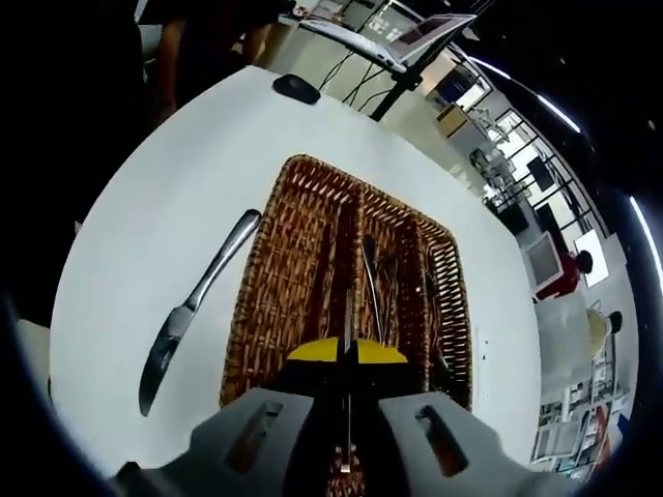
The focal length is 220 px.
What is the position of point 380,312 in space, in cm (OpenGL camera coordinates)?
(4.1, -7.5, -22.5)

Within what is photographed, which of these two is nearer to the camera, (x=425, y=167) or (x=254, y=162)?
(x=254, y=162)

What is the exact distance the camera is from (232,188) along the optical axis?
209 millimetres

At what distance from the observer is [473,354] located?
0.925 ft

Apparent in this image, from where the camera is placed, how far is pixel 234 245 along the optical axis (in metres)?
0.185

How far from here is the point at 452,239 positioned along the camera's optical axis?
0.292 meters

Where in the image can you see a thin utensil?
[349, 329]

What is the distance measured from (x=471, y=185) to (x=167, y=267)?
4.277 metres

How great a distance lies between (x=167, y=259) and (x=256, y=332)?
10.2 cm

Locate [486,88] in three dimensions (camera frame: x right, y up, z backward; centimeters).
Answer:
(408.9, 438.7, -403.5)

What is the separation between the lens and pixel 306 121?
0.333 meters

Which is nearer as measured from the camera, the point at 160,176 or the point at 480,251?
the point at 160,176

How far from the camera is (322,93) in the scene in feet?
1.389

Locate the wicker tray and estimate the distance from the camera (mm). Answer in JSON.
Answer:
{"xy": [270, 300], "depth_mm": 176}

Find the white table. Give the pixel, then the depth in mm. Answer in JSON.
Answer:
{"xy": [166, 207], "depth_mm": 160}

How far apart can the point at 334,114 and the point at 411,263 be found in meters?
0.339

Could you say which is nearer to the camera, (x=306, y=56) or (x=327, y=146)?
(x=327, y=146)

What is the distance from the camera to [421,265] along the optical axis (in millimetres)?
231

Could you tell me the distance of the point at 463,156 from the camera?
4.213 metres

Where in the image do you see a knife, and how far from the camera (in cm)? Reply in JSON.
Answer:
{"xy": [192, 310], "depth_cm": 14.0}

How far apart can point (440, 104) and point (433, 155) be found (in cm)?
353.1
